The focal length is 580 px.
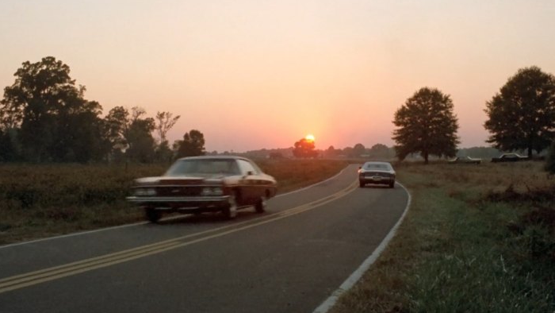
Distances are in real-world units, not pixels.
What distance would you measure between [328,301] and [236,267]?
2.27m

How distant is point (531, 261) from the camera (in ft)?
30.0

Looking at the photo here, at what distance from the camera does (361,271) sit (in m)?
8.22

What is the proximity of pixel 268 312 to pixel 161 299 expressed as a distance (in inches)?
49.6

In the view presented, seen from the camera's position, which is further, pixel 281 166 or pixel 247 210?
pixel 281 166

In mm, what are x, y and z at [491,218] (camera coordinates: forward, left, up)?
(15694, -5794, -1668)

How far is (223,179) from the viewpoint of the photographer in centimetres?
1474

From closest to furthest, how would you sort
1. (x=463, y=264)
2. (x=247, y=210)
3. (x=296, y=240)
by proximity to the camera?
(x=463, y=264) < (x=296, y=240) < (x=247, y=210)

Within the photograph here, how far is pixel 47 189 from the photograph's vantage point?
19653mm

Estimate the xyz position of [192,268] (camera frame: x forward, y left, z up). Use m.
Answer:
(8.22, 1.22, -1.60)

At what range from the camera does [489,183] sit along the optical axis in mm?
31685

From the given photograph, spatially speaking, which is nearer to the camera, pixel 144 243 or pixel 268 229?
pixel 144 243

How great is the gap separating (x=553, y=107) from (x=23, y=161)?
65128 millimetres

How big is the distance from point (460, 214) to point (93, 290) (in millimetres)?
11877

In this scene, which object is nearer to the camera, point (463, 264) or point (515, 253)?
point (463, 264)

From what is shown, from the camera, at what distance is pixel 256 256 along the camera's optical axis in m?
9.37

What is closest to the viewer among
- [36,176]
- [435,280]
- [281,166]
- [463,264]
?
[435,280]

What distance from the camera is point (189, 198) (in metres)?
14.2

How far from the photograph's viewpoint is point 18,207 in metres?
16.9

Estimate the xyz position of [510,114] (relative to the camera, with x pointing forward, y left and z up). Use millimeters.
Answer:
(73814, -29770, 5303)

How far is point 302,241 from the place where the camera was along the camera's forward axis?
36.4 feet

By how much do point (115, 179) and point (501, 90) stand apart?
62.3 metres

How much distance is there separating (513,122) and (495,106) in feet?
11.6
